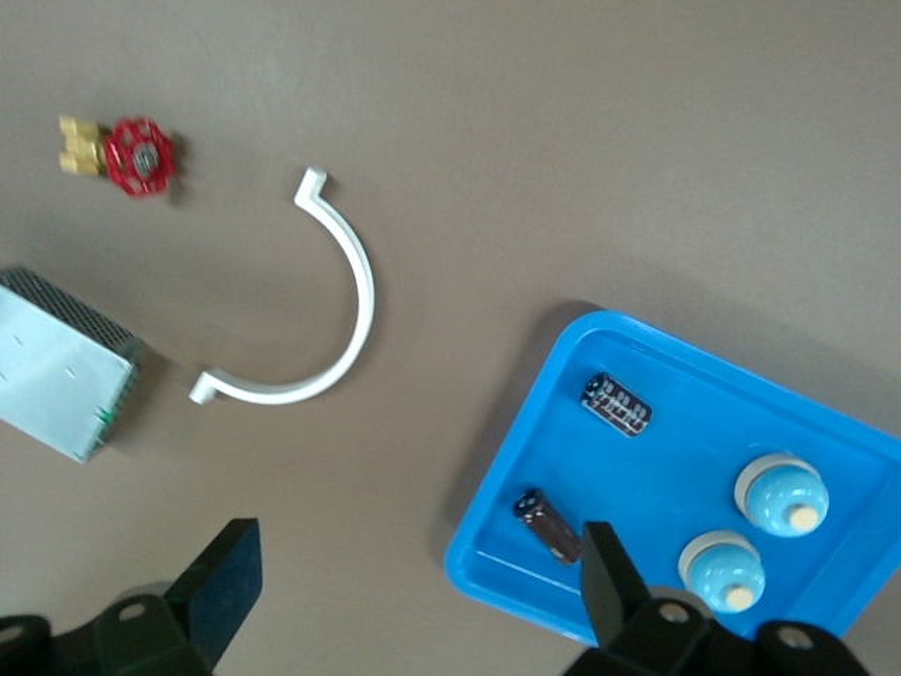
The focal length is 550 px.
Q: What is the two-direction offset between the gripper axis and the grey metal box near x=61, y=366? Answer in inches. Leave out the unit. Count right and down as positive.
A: (-10.9, -1.0)
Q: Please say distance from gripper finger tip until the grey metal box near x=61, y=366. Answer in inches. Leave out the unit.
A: 14.3
